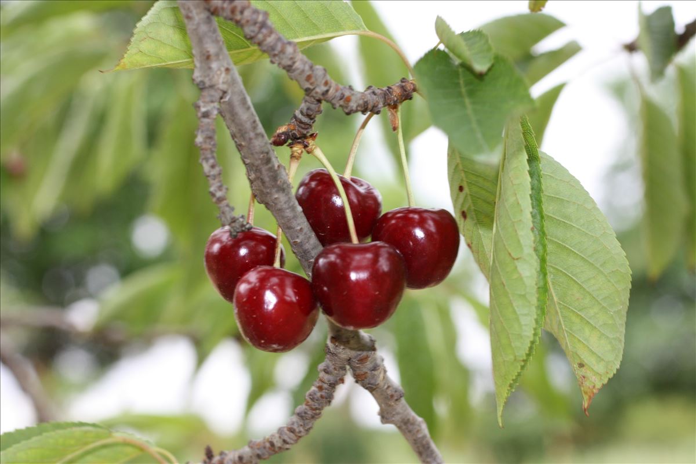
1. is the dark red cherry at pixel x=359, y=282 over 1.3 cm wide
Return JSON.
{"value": true}
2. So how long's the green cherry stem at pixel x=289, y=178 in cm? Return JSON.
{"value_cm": 3.3}
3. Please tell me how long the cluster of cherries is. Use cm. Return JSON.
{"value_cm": 6.4}
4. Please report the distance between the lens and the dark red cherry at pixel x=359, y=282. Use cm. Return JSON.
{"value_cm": 24.3}
